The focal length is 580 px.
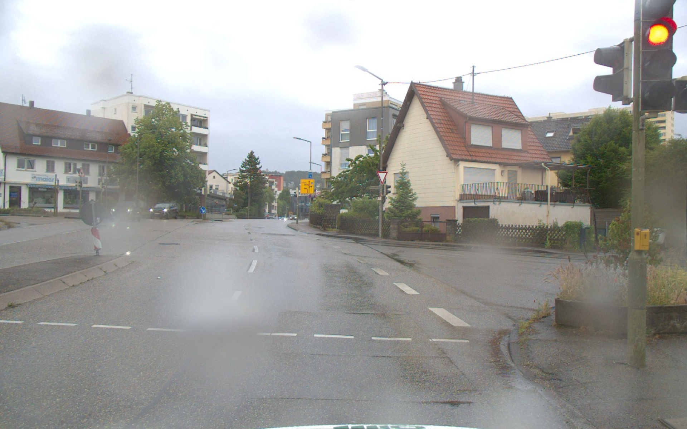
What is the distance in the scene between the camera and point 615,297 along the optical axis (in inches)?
272

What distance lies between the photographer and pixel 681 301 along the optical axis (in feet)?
22.3

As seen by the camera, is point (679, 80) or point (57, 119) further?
point (57, 119)

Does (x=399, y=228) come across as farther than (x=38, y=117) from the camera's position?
No

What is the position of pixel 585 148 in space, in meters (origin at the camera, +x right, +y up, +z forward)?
(16.53, 4.17, 40.47)

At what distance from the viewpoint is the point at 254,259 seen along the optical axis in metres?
16.7

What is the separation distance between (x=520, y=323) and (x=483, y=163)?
26.2 m

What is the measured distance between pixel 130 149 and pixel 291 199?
22688 mm

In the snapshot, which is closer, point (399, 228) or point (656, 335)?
point (656, 335)

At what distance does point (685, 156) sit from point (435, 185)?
509 inches

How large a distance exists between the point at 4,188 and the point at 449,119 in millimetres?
56446

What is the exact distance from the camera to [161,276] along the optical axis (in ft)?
39.8

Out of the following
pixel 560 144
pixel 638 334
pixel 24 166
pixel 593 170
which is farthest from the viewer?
pixel 24 166

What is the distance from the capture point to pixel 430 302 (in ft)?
32.7

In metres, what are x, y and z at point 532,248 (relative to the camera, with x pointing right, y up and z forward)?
(7.77, -1.53, 24.43)

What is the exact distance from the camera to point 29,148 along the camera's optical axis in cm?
6967

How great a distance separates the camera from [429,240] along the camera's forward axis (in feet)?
97.4

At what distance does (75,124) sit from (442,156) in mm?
60600

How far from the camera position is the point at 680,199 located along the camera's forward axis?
95.0ft

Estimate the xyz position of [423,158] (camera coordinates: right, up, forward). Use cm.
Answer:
(459, 307, 3547)

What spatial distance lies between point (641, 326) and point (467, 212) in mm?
27042

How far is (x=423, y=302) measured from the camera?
32.4 ft

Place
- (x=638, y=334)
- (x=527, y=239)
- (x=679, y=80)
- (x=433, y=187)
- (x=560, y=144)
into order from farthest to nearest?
1. (x=560, y=144)
2. (x=433, y=187)
3. (x=527, y=239)
4. (x=638, y=334)
5. (x=679, y=80)
